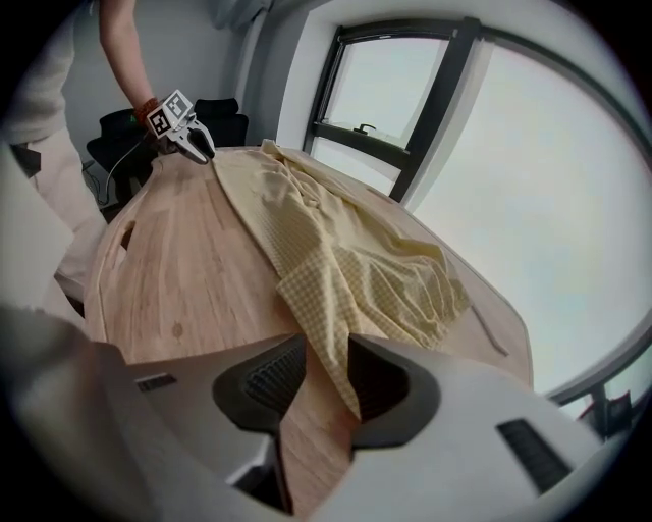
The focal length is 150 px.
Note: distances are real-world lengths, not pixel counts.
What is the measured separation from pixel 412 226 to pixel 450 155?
1.820 ft

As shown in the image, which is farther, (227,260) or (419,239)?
(419,239)

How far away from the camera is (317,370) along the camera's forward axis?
0.11 metres

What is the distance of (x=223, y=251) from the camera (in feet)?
0.57

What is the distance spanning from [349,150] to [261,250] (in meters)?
1.07

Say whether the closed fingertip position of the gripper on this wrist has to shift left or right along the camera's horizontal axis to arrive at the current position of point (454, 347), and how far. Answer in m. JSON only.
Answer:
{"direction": "right", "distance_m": 0.181}

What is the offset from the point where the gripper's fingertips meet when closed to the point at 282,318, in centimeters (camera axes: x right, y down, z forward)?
(-3.4, 0.5, 3.1)

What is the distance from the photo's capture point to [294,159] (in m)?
0.50

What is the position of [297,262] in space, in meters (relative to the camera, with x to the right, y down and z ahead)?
(-0.032, 0.005, 0.173)

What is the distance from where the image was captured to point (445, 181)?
0.60 meters

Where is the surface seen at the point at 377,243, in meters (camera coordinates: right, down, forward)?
(0.091, -0.026, 0.260)

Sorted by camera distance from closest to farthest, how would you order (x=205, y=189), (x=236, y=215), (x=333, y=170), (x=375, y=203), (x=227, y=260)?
(x=227, y=260) → (x=236, y=215) → (x=205, y=189) → (x=375, y=203) → (x=333, y=170)

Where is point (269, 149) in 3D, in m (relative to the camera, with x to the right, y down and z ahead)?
(-0.242, -0.466, 0.557)

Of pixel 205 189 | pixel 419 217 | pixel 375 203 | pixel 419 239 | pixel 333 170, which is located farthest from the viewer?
pixel 419 217

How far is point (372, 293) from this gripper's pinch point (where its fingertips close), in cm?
7.4

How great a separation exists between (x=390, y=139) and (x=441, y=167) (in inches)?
13.52

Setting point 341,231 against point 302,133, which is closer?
point 341,231

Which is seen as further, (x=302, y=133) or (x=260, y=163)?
(x=302, y=133)

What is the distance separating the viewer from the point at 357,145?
0.84 meters

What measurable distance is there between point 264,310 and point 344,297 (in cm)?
7.8

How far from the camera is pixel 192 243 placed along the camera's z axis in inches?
6.58

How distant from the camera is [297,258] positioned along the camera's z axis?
176mm

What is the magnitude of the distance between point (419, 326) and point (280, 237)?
0.21 meters

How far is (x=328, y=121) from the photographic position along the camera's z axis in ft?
3.22

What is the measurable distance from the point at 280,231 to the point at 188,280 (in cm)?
13.0

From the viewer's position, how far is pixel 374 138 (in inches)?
29.08

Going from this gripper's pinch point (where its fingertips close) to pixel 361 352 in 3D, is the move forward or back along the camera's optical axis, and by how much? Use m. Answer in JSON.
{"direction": "back", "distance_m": 0.024}
